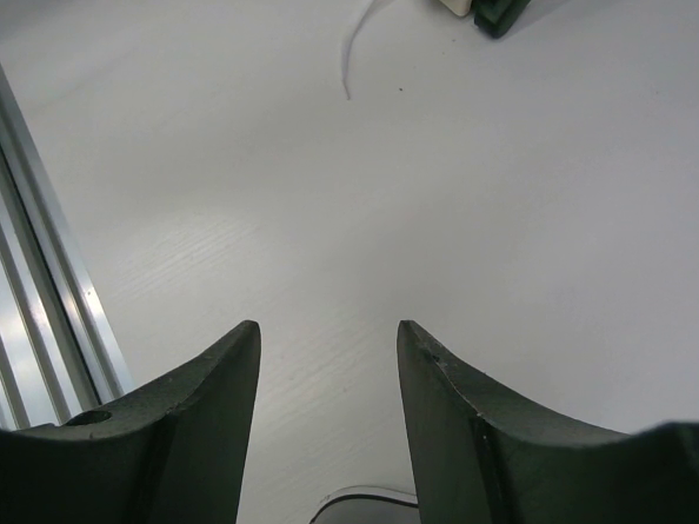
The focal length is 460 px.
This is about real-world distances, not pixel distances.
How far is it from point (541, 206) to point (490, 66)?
12.8 cm

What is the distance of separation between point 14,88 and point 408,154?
0.37m

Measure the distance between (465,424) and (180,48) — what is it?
440 mm

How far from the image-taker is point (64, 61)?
1.390 feet

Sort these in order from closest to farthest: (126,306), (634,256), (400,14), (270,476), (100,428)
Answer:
(100,428) < (270,476) < (634,256) < (126,306) < (400,14)

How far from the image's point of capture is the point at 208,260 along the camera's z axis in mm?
350

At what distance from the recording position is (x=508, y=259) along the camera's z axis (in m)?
0.33

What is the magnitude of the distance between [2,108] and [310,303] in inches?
13.61

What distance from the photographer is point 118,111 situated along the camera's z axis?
0.40 meters

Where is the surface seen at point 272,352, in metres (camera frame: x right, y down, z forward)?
(-0.055, 0.064, 0.325)

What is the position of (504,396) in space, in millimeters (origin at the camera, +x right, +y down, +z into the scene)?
(29, 26, 88)

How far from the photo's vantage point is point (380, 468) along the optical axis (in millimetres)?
296

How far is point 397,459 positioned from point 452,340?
8.6cm

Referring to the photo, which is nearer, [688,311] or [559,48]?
[688,311]

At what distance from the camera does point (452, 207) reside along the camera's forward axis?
345 mm

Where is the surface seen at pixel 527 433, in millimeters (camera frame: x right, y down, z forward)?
(25, 24, 65)

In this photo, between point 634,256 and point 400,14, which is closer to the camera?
point 634,256

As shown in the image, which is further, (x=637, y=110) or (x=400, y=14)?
(x=400, y=14)

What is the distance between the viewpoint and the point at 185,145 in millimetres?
383

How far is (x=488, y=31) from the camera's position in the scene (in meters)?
0.38

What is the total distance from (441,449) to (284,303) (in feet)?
0.83

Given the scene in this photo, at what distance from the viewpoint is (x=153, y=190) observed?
1.225ft

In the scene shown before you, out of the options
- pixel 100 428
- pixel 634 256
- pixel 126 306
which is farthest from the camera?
pixel 126 306
